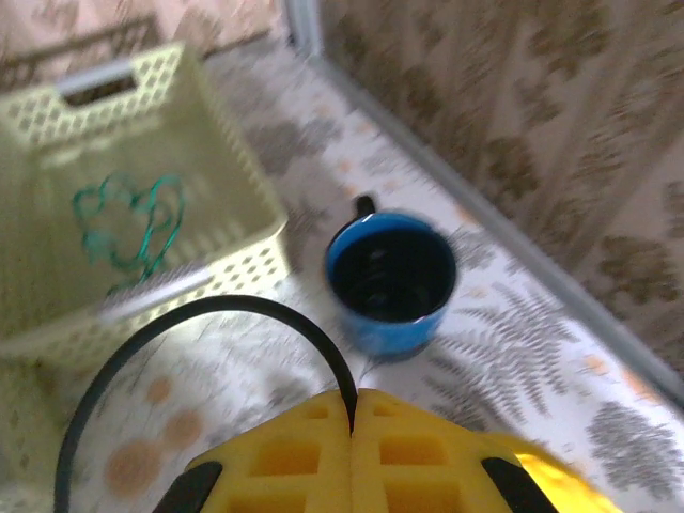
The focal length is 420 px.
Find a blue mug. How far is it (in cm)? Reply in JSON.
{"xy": [390, 266], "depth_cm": 33.2}
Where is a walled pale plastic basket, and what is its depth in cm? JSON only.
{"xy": [151, 130], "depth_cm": 48.3}
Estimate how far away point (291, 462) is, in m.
0.072
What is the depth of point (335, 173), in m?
0.435
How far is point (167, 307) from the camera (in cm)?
31.3
